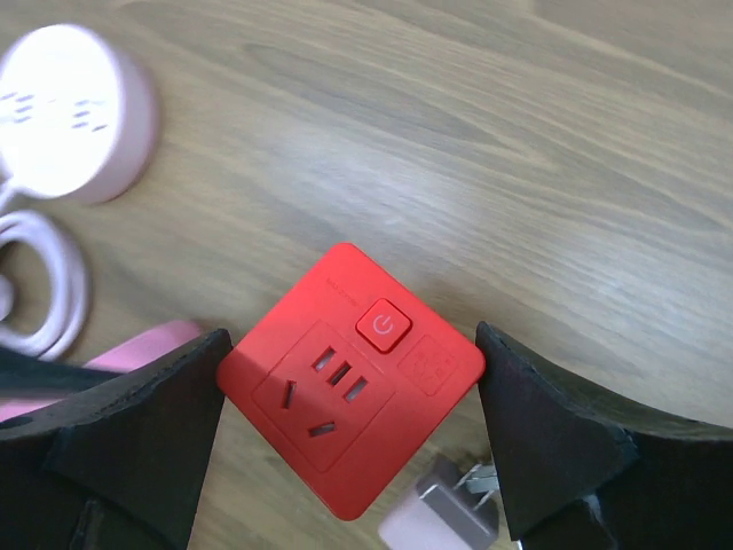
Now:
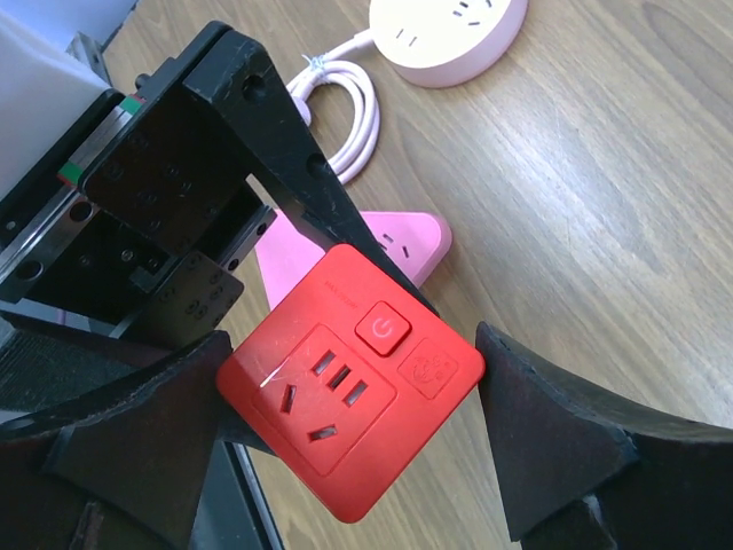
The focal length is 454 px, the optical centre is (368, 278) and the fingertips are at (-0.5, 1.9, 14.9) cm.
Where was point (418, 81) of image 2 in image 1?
[95, 199]
